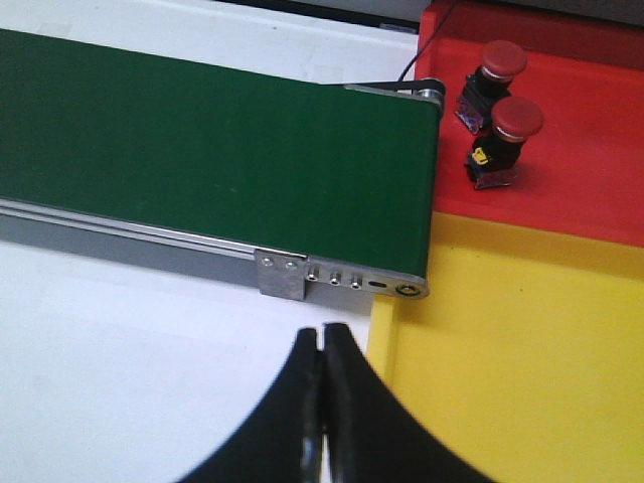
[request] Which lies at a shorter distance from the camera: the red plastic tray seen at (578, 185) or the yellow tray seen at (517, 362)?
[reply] It looks like the yellow tray is nearer.
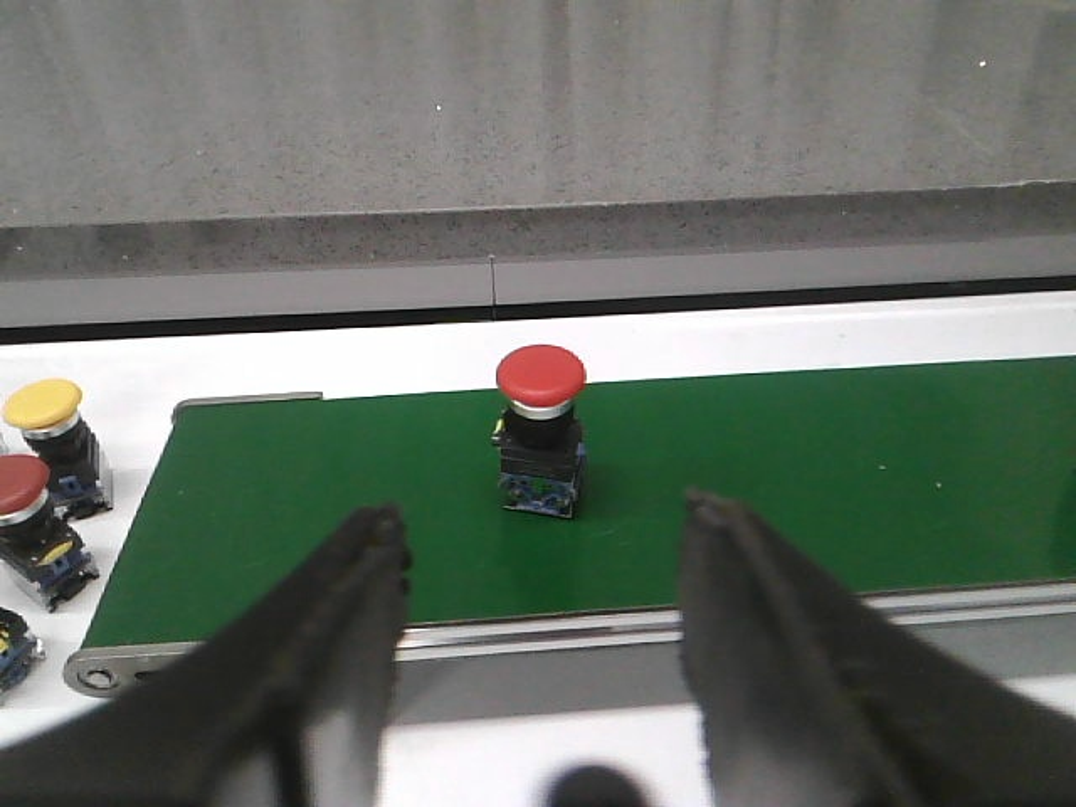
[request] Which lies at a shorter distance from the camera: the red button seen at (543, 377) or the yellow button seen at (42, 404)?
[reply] It looks like the red button is nearer.
